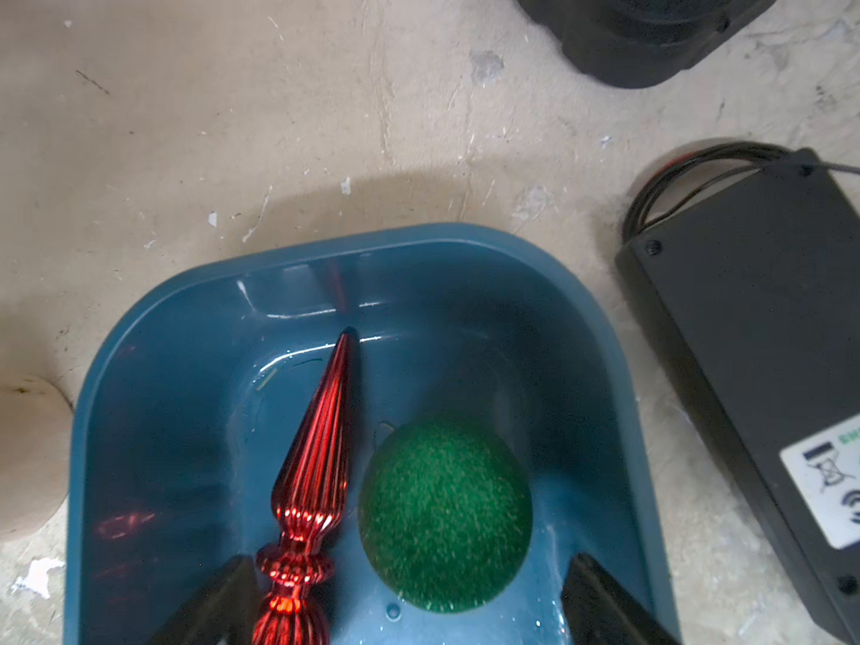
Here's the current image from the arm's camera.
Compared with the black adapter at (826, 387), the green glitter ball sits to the left in the photo.
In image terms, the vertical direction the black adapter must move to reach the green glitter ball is down.
